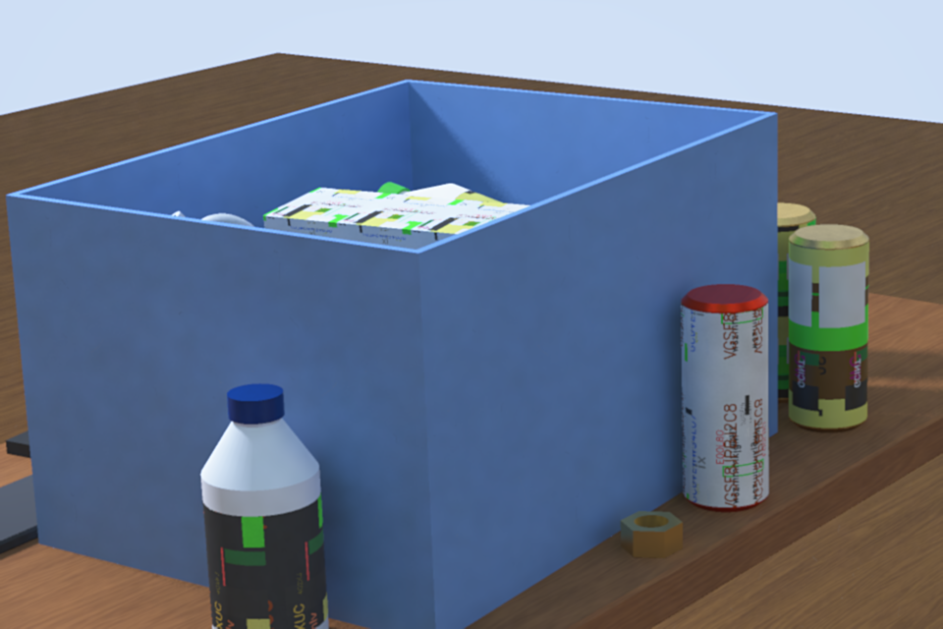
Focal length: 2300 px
Prompt: how far away is the can at column 725, row 397 from the camera in this shot
Reply in plain English.
Response: 1.40 m from the camera.

Prompt: how far away is the bottle at column 263, row 520 from the camera in this shot
Reply in plain English.
Response: 1.21 m from the camera.

Prompt: how far away is point column 691, row 337 from the camera in this shot
Reply in plain English.
Response: 1.40 m from the camera.

Prompt: how far away is the nut at column 651, row 535 from the camera in this shot
Reply in plain English.
Response: 1.35 m from the camera.

Prompt: how far away is point column 50, row 373 from the camera in this shot
Reply in plain English.
Response: 1.37 m from the camera.

